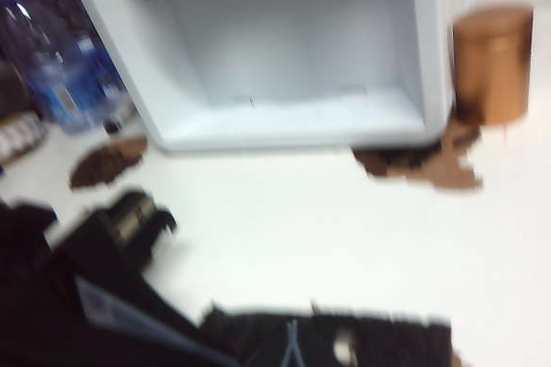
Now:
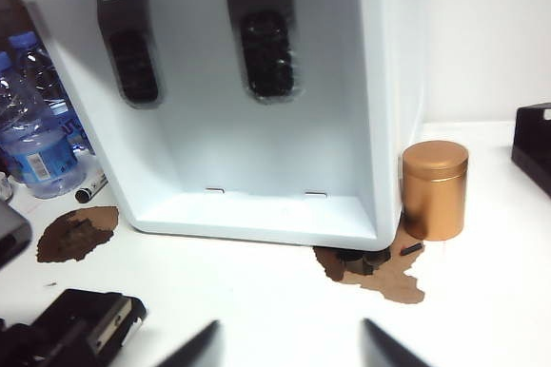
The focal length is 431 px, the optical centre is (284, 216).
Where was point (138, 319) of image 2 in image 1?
[167, 228]
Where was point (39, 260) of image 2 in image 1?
[71, 189]
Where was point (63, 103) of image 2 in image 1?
[88, 38]
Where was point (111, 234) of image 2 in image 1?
[140, 157]
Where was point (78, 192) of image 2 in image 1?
[106, 122]
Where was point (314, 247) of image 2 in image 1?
[352, 147]
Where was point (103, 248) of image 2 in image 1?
[133, 173]
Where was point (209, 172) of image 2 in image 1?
[235, 81]
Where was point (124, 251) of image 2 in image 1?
[155, 174]
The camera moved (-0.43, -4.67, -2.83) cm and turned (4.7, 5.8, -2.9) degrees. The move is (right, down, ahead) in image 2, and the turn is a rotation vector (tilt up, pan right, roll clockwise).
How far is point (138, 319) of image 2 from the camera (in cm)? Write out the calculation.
In image 1: (167, 228)
Lens distortion: small
Without the rotation = (167, 228) rotated by (-4.7, -5.8, 2.9) degrees = (117, 257)
Parallax in y = 257 - 319 = -62 px
Pixels from centre = 257 - 216 = 41 px
Depth = (focal length * move down - pixels from centre * move ahead) / parallax = (431 * (-4.67) - 41 * (-2.83)) / (-62) = (-2012.77 - (-116.03)) / (-62) = -1896.74 / (-62) = 30.6 cm
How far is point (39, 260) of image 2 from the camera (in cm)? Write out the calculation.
In image 1: (71, 189)
Lens distortion: small
Without the rotation = (71, 189) rotated by (-4.7, -5.8, 2.9) degrees = (15, 211)
Parallax in y = 211 - 260 = -49 px
Pixels from centre = 211 - 216 = -5 px
Depth = (focal length * move down - pixels from centre * move ahead) / parallax = (431 * (-4.67) - (-5) * (-2.83)) / (-49) = (-2012.77 - 14.15) / (-49) = -2026.92 / (-49) = 41.4 cm
